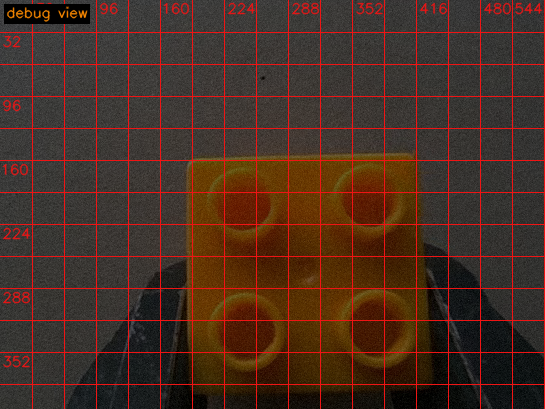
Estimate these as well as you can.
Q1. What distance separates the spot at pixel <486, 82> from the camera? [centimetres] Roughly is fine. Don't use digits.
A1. twelve centimetres

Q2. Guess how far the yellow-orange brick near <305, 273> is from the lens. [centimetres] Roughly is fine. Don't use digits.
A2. eight centimetres

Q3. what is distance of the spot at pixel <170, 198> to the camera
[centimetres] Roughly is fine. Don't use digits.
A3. eleven centimetres

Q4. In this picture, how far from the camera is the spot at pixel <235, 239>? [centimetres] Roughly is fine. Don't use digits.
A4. seven centimetres

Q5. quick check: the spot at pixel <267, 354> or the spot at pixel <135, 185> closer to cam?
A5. the spot at pixel <267, 354>

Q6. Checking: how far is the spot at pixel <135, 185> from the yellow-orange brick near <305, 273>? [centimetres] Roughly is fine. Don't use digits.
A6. five centimetres

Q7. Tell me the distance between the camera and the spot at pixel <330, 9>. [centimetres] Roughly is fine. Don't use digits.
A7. twelve centimetres

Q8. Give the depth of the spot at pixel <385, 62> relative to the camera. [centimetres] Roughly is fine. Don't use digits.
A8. twelve centimetres

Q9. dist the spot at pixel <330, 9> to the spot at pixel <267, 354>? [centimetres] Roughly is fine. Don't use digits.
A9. eight centimetres

